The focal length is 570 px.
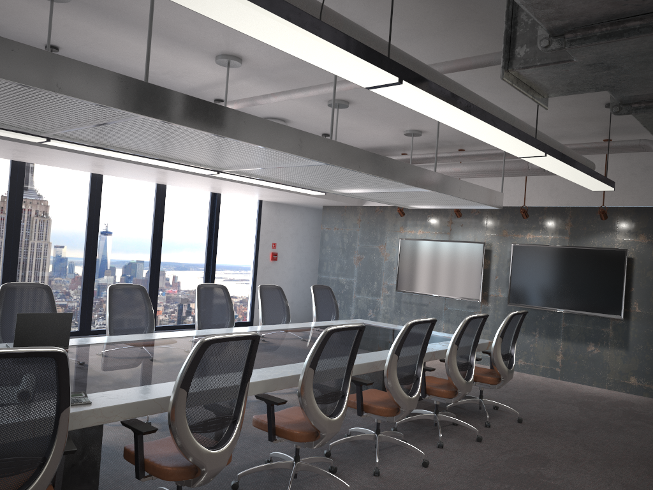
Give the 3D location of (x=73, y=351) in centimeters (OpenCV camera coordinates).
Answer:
(-186, 78, 415)

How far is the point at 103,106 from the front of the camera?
3008 millimetres

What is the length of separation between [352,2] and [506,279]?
6.00 meters

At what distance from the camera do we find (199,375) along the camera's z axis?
290 centimetres

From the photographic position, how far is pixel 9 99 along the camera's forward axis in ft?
10.2

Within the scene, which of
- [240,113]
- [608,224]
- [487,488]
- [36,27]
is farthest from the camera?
[608,224]

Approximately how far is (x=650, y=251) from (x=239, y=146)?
242 inches

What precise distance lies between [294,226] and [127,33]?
24.4 feet

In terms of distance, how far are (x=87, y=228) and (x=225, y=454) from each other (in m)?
6.68

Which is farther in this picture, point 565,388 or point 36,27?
point 565,388

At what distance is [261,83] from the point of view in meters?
6.02

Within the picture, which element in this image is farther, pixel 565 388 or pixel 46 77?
pixel 565 388

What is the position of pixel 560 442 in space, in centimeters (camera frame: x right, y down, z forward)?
(218, 184, 527)

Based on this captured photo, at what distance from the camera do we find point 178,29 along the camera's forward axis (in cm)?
467

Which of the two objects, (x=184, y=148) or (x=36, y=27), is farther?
(x=36, y=27)

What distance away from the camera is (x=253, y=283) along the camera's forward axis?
37.0 ft

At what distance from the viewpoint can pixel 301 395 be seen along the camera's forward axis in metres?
3.52

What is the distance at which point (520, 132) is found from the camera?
3.88m

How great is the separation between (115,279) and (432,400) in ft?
17.9

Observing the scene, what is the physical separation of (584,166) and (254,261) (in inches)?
290

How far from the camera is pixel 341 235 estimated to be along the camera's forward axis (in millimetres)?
11050

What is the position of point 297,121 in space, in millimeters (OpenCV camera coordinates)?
(-394, -1676, 7680)

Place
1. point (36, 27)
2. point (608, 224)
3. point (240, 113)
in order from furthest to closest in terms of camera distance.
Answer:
1. point (608, 224)
2. point (36, 27)
3. point (240, 113)
